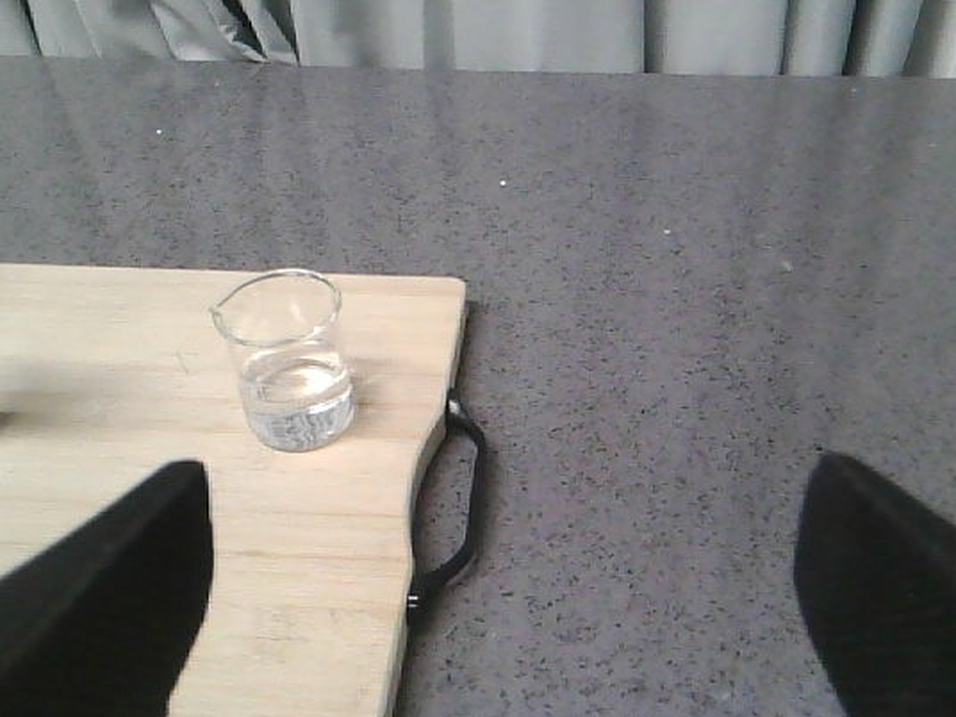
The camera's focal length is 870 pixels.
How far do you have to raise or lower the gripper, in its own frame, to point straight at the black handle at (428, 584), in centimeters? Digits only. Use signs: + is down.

13.9

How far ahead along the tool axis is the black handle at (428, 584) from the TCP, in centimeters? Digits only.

15.5

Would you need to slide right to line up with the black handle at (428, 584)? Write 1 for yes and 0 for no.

0

